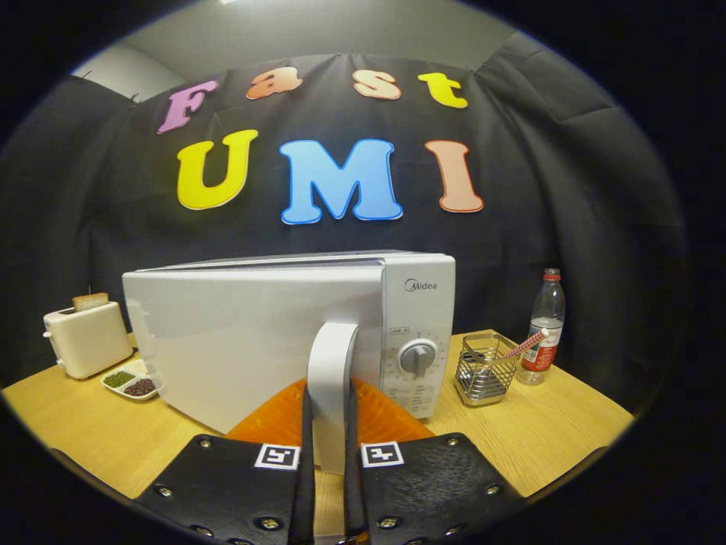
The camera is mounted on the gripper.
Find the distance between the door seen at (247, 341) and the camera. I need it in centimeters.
around 14.1 centimeters
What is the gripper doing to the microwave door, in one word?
Opening
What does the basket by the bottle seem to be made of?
It seems to be made of metal wire.
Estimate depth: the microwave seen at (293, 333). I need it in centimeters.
around 13.4 centimeters
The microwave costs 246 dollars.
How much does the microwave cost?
246 dollars
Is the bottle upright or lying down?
The bottle is standing upright.
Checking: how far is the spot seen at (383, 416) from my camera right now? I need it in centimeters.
around 9.2 centimeters
